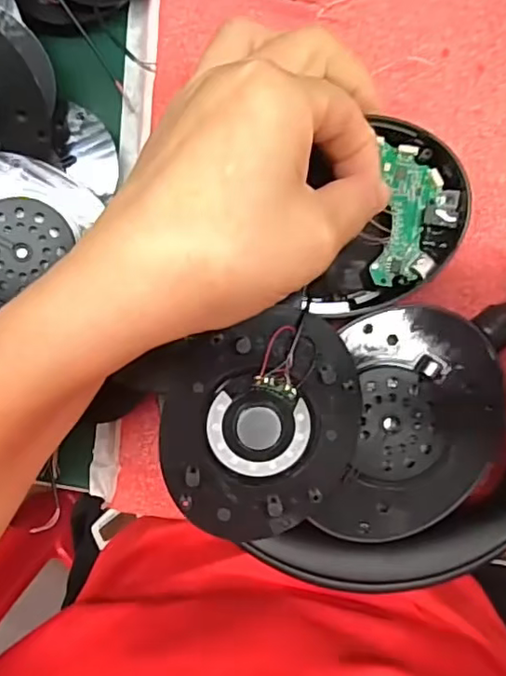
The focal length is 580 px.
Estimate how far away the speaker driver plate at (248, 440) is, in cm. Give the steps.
Opposite edges: (267, 310), (267, 539)
Actual size ≈ 8.3 cm
Size in pixels = 539 - 310 = 229 px
Depth = focal length × actual size / size in pixels = 580 × 8.3 / 229 = 21.0 cm
